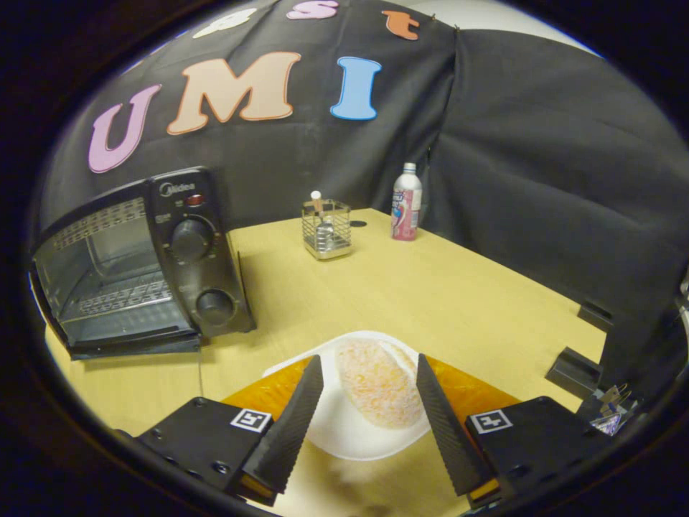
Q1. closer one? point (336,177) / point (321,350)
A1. point (321,350)

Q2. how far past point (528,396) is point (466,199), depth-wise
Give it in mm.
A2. 615

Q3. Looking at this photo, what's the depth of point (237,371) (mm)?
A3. 192

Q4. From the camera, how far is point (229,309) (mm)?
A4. 209

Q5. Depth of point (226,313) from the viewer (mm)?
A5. 206

